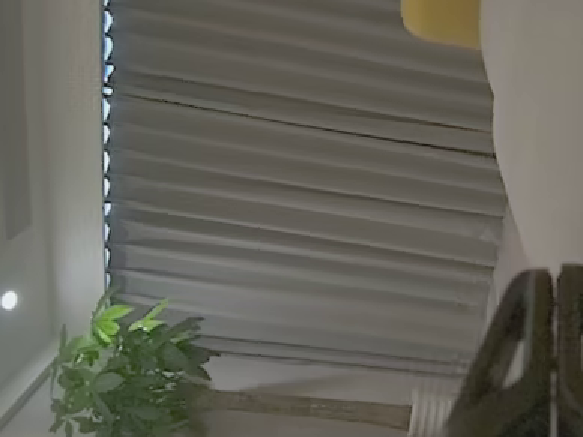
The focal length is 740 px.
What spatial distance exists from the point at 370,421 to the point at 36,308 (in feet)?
6.10

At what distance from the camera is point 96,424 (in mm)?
3642

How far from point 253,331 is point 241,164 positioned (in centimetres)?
96.0

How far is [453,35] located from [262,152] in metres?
1.43

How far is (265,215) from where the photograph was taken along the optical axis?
4.11 m

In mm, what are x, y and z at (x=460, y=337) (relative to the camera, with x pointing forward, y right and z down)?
(4087, 908, 666)

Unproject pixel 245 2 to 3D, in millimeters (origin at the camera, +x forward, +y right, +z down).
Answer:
(3725, -193, -1008)

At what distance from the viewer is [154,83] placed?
397.0 cm

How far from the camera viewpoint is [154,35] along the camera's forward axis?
3.88 metres

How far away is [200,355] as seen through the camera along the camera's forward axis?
11.714 ft

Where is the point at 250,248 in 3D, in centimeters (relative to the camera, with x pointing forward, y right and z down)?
(419.8, -19.7, 15.9)

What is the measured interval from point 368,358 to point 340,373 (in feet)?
0.58

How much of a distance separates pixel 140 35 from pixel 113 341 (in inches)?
56.01

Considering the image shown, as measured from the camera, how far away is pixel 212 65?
12.703ft

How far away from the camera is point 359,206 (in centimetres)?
397.4

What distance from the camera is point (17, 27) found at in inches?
150.06

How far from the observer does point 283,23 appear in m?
3.72

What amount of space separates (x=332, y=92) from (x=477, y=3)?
1189mm
